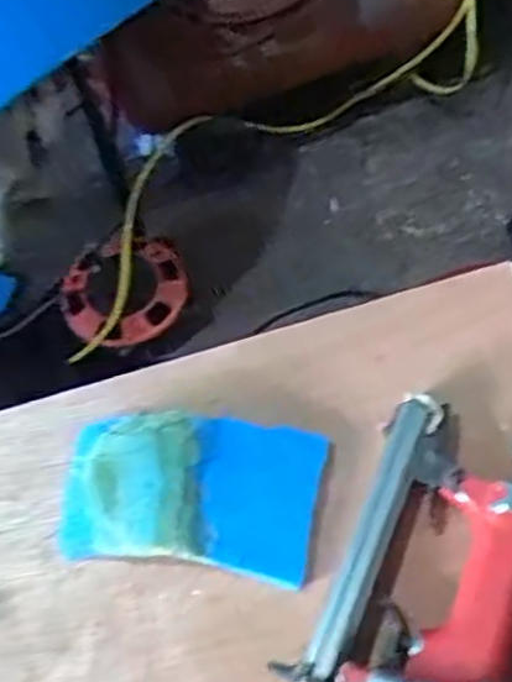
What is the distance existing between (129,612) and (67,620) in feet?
0.123

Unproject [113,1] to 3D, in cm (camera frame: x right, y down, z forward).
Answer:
(-17.2, -41.2, 104.5)

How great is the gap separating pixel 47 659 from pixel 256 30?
1.016 metres

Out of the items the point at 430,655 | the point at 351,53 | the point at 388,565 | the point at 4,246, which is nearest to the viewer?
the point at 430,655

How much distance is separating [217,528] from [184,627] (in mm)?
62

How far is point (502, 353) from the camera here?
1.721 ft

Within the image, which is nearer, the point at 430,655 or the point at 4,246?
the point at 430,655

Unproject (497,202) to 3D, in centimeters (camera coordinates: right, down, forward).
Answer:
(42.9, -24.5, 142.0)

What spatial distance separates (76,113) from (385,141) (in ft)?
1.734

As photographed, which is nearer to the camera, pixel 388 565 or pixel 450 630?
pixel 450 630

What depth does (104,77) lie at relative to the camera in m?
1.248

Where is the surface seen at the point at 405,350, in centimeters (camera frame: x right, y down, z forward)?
(10.1, 0.7, 53.5)

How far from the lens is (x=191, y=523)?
47.0 centimetres

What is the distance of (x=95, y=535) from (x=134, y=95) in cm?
97.9

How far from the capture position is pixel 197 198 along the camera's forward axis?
4.714 feet

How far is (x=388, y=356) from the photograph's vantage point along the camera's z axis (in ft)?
1.751

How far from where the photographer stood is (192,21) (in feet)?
3.823

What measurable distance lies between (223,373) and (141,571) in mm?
141

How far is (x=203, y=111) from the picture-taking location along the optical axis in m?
1.408

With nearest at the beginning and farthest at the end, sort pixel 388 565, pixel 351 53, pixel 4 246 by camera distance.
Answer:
1. pixel 388 565
2. pixel 4 246
3. pixel 351 53

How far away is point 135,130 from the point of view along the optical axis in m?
1.407

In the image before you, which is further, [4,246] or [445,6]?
[445,6]

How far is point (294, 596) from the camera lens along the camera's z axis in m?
0.464
